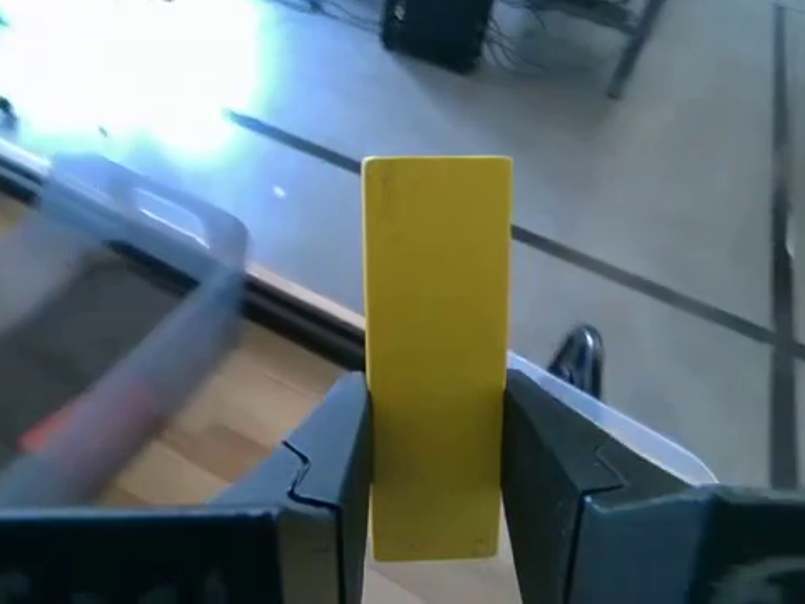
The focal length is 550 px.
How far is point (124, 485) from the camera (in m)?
0.281
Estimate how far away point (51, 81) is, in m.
1.924
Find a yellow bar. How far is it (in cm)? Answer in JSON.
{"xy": [436, 336], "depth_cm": 9.4}
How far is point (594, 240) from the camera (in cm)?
203.8
